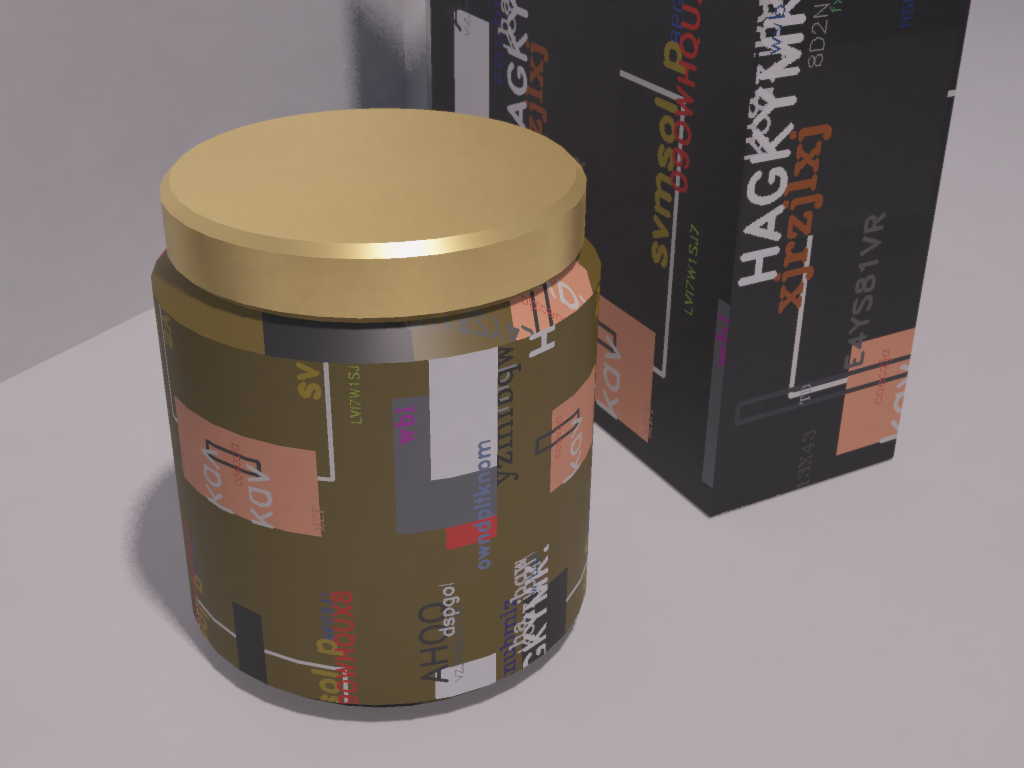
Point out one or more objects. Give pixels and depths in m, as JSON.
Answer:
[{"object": "jar", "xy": [380, 398], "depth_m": 0.234}]

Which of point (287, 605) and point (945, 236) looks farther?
point (945, 236)

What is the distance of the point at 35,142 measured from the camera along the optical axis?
0.39 meters

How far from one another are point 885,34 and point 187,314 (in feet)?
0.54

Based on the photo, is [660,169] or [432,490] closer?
[432,490]

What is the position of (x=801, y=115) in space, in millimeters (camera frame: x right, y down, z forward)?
(64, -59, 295)

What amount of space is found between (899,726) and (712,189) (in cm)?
12.3

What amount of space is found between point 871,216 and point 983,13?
1.946ft

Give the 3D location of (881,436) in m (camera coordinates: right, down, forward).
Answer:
(0.098, 0.014, 0.357)

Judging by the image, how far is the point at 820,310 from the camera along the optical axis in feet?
1.06

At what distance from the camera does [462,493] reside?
24.8 cm

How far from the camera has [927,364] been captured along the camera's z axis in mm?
414

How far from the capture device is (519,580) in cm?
26.5

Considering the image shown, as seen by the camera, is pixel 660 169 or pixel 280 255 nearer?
pixel 280 255

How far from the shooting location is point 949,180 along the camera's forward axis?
564 millimetres

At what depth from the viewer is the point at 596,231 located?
355 millimetres

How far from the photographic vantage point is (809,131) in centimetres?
29.8

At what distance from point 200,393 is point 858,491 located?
182 millimetres
